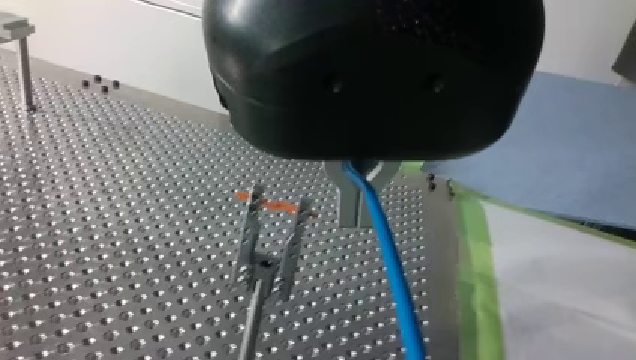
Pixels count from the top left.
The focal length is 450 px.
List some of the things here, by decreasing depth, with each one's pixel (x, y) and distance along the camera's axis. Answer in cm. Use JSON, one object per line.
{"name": "green tape", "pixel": [405, 167], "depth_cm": 69.8}
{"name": "metal post", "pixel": [21, 45], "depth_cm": 53.1}
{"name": "green tape", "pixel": [480, 336], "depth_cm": 41.1}
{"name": "metal post", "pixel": [255, 306], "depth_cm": 25.2}
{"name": "metal forked holder", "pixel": [263, 273], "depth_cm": 23.9}

